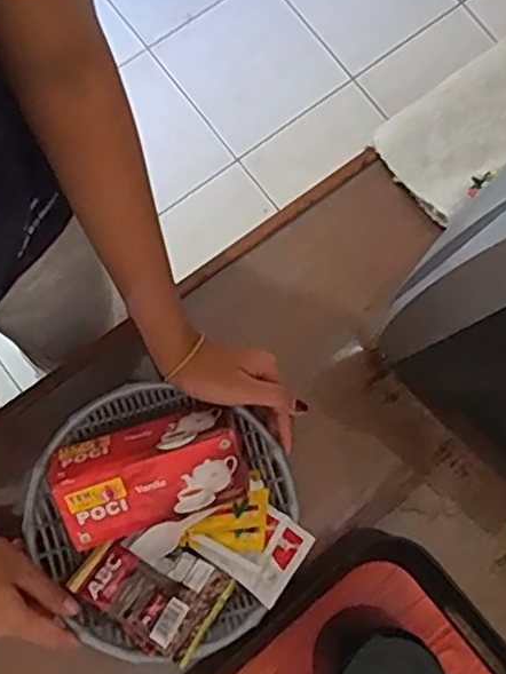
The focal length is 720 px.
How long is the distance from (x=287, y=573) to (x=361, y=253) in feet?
0.971

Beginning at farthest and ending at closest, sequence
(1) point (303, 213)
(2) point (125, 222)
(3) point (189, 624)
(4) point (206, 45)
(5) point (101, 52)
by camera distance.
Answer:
(4) point (206, 45), (1) point (303, 213), (3) point (189, 624), (2) point (125, 222), (5) point (101, 52)

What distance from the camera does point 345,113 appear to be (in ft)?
4.899

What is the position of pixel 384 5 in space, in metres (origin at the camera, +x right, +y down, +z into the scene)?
(0.277, -0.703, 1.518)

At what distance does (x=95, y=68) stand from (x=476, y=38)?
50.72 inches

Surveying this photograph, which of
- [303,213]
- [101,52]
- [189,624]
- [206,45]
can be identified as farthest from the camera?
[206,45]

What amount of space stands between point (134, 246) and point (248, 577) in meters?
0.272

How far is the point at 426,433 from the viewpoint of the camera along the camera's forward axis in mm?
661

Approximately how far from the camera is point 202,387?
0.550 m

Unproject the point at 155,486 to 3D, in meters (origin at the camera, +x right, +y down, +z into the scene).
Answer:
(-0.075, 0.114, 0.544)

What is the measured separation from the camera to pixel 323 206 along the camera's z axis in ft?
2.200

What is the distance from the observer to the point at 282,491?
1.902ft

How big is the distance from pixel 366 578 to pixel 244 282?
315 mm

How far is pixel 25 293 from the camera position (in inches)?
23.11

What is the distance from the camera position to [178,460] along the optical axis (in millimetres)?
542

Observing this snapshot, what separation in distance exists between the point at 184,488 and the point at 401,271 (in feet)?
0.943

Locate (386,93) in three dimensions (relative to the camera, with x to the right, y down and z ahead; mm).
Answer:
(271, -497, 1464)

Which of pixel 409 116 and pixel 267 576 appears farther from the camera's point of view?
pixel 409 116

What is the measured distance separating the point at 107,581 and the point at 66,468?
97 mm

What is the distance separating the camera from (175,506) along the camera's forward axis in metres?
0.556

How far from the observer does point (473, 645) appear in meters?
0.598

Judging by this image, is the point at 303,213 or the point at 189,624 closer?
the point at 189,624

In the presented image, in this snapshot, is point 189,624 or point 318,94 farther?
point 318,94
